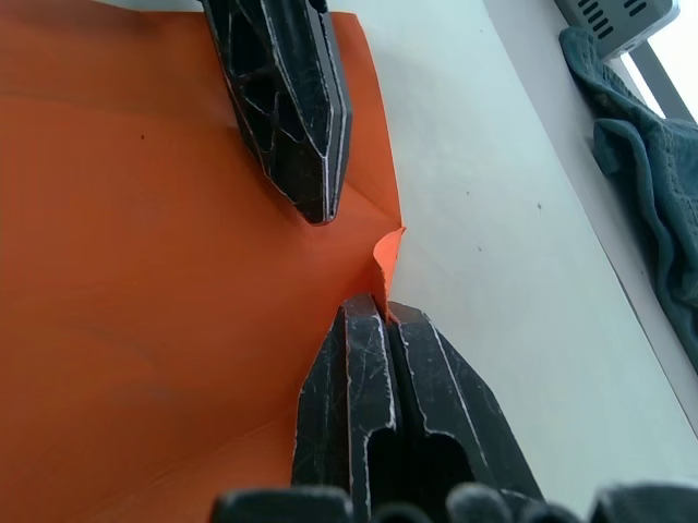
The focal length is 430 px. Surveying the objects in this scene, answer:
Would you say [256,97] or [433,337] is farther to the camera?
[256,97]

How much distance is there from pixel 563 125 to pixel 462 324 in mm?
216

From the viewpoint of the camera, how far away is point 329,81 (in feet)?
0.338

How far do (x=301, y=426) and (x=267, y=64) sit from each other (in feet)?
0.264

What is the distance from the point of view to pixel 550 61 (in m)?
0.333

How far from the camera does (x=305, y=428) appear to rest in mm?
60

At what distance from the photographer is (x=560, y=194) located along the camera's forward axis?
0.245m

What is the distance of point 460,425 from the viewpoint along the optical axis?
58 millimetres

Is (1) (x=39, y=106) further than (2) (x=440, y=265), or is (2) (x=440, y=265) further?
(2) (x=440, y=265)

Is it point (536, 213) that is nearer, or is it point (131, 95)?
point (131, 95)

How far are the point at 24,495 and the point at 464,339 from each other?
0.116 m

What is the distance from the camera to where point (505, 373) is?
147 millimetres

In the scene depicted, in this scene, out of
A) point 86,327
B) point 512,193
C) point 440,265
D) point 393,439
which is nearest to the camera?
point 393,439

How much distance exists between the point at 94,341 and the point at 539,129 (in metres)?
0.269

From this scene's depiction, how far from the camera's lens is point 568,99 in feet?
1.053

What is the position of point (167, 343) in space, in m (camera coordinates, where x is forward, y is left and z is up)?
(0.087, 0.037, -0.018)

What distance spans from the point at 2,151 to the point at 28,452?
0.059 meters

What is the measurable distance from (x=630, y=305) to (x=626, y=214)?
0.082 metres

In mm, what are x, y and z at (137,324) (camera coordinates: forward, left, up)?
(87, 43, -14)

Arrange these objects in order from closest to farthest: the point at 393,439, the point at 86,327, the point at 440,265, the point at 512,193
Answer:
the point at 393,439 → the point at 86,327 → the point at 440,265 → the point at 512,193

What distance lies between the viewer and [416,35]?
216mm

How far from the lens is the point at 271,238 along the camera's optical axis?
0.113m

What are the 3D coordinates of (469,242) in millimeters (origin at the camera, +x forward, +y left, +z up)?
(168, -47, 6)
